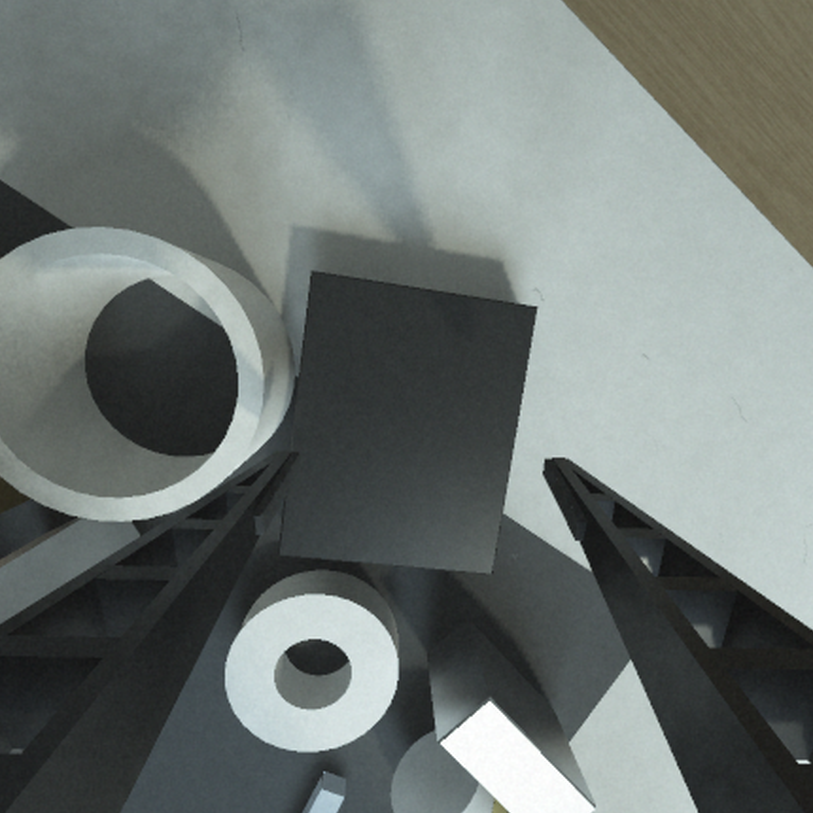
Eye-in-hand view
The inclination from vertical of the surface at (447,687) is 0°.
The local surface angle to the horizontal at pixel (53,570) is 90°.
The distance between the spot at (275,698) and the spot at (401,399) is 136 mm.
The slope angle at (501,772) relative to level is 0°.
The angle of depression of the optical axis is 80°.
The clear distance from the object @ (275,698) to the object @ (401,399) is 17 mm.
